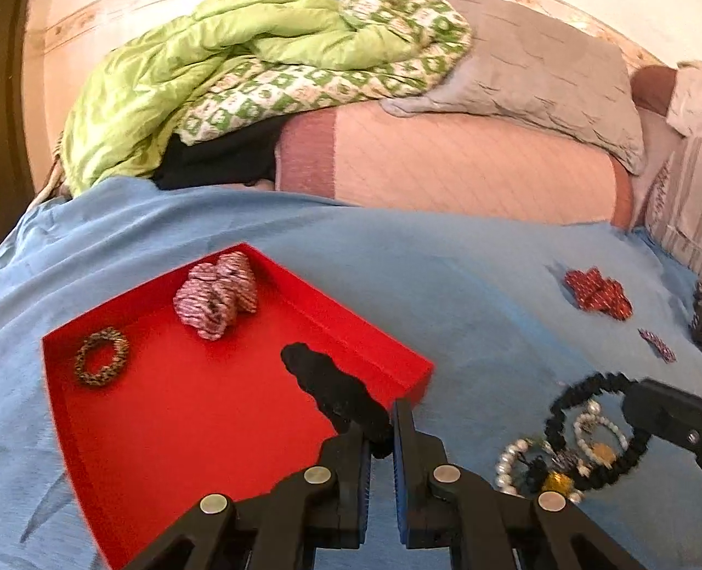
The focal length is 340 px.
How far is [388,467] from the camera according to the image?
18.8 cm

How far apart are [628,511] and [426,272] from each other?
1.050 ft

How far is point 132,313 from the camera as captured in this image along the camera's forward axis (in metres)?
0.270

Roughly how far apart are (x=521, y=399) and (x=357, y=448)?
0.670 ft

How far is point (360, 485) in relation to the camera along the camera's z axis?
0.075 metres

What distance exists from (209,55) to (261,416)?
2.068 feet

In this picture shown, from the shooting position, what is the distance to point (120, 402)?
20.1 cm

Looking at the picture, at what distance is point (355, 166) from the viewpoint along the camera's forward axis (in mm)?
554

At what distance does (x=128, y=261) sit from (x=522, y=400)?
17.24 inches

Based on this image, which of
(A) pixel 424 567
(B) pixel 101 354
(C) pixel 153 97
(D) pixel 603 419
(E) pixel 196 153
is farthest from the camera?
(E) pixel 196 153

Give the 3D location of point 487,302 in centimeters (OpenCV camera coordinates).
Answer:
(14.6, 1.7, 34.1)

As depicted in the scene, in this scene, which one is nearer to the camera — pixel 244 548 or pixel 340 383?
pixel 244 548

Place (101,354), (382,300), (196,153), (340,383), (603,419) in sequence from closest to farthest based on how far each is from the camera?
(340,383) < (603,419) < (101,354) < (382,300) < (196,153)

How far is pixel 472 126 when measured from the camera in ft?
1.801

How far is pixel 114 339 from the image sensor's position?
0.242 meters

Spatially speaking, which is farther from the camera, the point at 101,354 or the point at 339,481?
the point at 101,354

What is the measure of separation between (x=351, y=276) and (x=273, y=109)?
359 millimetres

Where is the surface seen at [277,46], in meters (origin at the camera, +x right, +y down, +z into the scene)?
(-0.143, -0.436, 0.492)

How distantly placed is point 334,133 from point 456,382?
45.9cm

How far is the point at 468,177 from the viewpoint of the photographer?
0.566 m

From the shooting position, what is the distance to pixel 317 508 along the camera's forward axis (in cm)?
6.8

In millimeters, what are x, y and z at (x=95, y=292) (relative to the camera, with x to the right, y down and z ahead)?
(-284, -1, 295)

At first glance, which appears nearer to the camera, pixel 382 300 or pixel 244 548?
pixel 244 548
